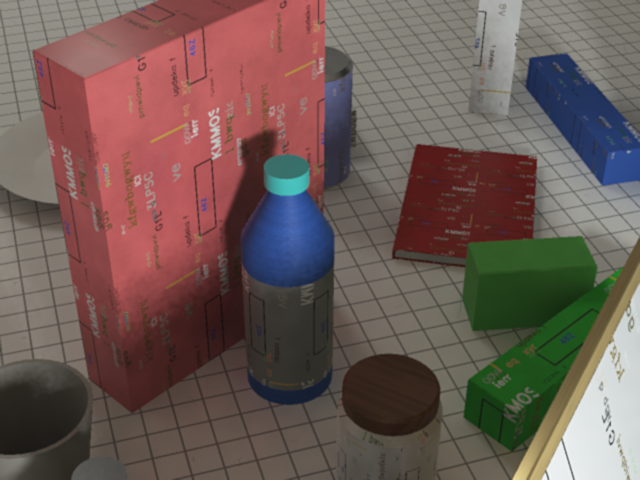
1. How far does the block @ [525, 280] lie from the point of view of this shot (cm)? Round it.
84 cm
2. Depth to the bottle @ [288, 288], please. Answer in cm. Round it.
73 cm
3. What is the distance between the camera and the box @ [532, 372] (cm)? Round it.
77 cm
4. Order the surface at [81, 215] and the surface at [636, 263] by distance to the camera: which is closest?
the surface at [636, 263]
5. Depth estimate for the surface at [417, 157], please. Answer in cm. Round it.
105 cm
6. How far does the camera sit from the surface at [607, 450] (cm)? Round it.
55 cm
